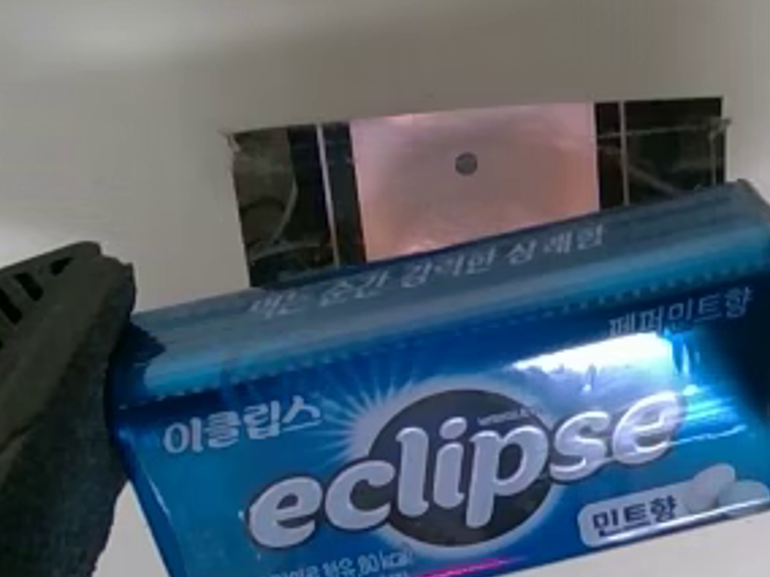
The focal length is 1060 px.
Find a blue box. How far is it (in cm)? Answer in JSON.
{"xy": [532, 396], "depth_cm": 11.5}
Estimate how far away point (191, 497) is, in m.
0.114
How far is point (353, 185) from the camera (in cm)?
14.5
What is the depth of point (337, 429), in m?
0.113
